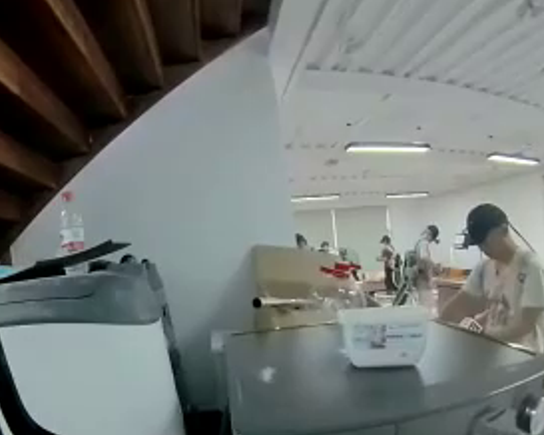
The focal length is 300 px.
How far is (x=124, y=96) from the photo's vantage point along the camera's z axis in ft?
5.187

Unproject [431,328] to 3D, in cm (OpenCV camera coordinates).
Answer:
(41.5, 25.5, 70.4)

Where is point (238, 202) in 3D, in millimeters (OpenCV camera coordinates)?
(-195, -90, 1793)

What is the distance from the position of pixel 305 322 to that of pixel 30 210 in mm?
1635

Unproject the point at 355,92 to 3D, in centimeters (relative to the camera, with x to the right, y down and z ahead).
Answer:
(83.9, -125.4, 309.8)

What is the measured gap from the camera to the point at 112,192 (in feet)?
5.252

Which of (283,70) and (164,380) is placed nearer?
(164,380)

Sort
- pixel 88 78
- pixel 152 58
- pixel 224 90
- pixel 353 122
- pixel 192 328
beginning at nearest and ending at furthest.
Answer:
pixel 88 78 < pixel 152 58 < pixel 192 328 < pixel 224 90 < pixel 353 122

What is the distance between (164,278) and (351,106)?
9.314 feet

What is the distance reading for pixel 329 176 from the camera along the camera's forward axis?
482.9 centimetres

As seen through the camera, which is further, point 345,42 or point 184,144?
point 345,42

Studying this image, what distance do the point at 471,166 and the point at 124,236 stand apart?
17.698 feet

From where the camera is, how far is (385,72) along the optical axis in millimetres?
2859

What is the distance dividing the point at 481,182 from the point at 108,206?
583.4 centimetres

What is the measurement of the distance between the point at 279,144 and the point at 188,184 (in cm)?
60.5

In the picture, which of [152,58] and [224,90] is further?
[224,90]

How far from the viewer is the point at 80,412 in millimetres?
345

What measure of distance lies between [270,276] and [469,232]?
99.7cm

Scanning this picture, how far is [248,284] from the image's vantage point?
68.97 inches

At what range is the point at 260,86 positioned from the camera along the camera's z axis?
191.2 centimetres

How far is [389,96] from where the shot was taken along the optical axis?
10.687ft

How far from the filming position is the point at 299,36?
73.66 inches

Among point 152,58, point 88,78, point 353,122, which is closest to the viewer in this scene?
point 88,78
